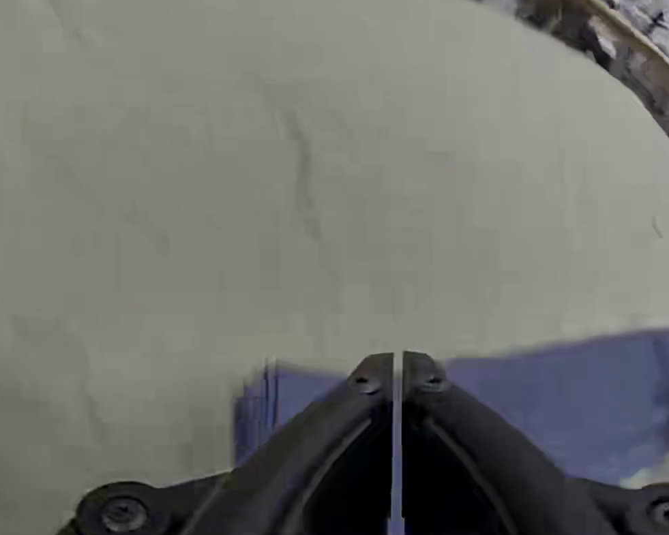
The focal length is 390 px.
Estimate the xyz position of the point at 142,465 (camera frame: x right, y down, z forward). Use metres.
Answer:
(-0.090, 0.095, 0.158)

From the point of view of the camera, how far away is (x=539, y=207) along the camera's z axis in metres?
0.373

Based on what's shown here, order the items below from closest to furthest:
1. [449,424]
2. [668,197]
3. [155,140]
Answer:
1. [449,424]
2. [155,140]
3. [668,197]

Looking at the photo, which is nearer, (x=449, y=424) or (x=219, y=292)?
(x=449, y=424)

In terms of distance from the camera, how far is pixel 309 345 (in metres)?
0.220

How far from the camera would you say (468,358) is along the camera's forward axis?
256mm

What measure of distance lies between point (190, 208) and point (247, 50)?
0.590 ft

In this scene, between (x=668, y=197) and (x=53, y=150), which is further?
(x=668, y=197)

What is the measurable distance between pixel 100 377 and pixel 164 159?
0.138m

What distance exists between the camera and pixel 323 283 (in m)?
0.241

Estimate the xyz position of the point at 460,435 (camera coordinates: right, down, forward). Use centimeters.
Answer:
(2.7, 4.0, 8.2)

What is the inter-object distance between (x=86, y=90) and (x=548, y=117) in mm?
594

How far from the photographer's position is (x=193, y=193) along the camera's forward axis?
0.231 meters

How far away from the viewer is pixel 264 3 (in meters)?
0.358

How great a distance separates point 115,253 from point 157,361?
0.205 feet

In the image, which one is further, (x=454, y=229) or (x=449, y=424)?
(x=454, y=229)

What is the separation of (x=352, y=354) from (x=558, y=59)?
934 mm

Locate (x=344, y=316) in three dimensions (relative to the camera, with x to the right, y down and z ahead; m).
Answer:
(0.005, 0.030, 0.236)

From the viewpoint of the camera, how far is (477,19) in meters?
0.638

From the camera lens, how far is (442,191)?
32.3 cm

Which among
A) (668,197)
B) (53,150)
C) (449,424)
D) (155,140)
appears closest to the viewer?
(449,424)

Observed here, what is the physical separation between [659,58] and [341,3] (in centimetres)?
203.2

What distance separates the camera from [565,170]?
1.432 ft
